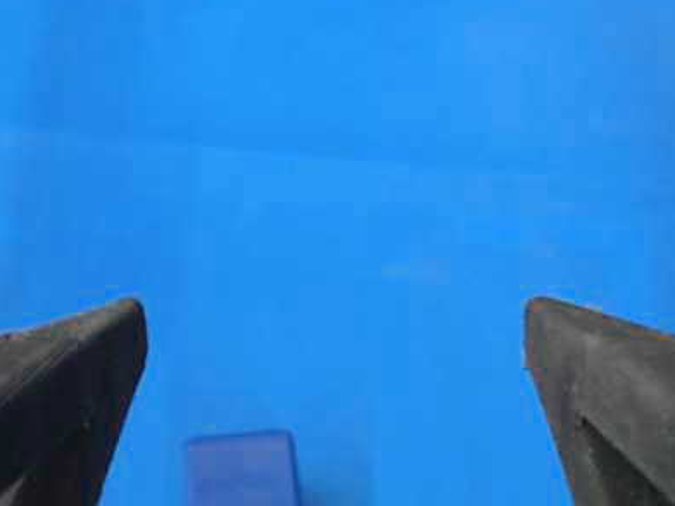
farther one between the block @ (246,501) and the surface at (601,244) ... The surface at (601,244).
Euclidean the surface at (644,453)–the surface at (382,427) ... 352 millimetres.
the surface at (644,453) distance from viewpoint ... 110 millimetres.
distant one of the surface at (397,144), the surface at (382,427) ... The surface at (397,144).
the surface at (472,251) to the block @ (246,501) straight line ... 175 millimetres.
